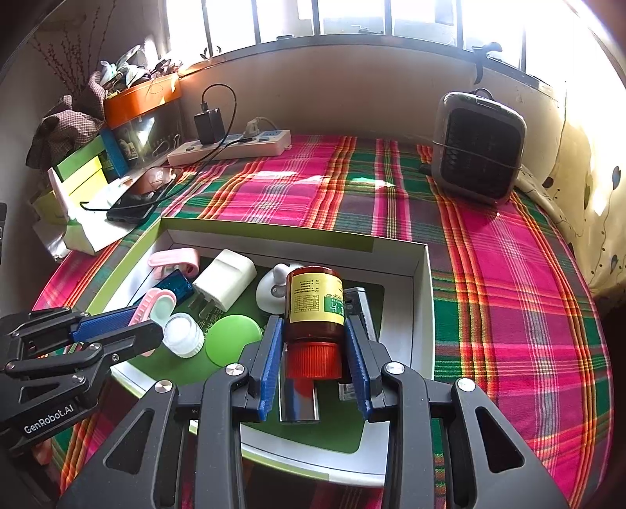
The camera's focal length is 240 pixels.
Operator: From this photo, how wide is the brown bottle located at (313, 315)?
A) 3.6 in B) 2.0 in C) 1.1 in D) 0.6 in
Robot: C
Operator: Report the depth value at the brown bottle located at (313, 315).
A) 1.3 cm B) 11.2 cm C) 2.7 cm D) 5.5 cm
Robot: B
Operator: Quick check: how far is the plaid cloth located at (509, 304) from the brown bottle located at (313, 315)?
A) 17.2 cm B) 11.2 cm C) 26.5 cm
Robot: A
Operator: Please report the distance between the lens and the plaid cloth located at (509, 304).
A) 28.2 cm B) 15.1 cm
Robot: B
